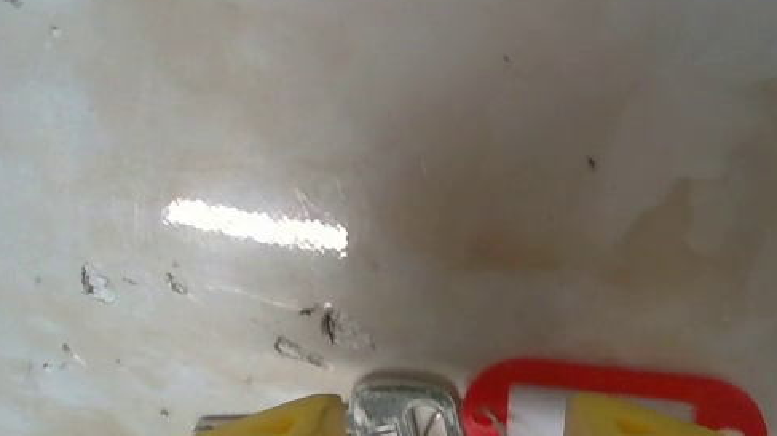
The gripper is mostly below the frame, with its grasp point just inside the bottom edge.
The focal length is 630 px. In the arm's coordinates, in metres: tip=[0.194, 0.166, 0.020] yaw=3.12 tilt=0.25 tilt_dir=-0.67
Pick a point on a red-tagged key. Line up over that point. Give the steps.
Red-tagged key: at (723, 404)
Where the gripper would land: (471, 374)
Offset right in the image ~ 0.040 m
Offset up in the image ~ 0.000 m
Image right, in the arm's axes = (cos(yaw), sin(yaw)) = (cos(3.12), sin(3.12)) = (-1.000, 0.022)
Image up, in the arm's axes = (-sin(yaw), cos(yaw)) = (-0.022, -1.000)
Move = offset right * image right + offset up * image up = 0.040 * (-1.000, 0.022) + 0.000 * (-0.022, -1.000) = (-0.040, 0.001) m
New position = tip + move = (0.194, 0.166) + (-0.040, 0.001) = (0.154, 0.167) m
Length of the move = sqrt((-0.040)**2 + 0.001**2) = 0.040 m
Already lined up (within 0.02 m)? 0.040 >= 0.02, so no
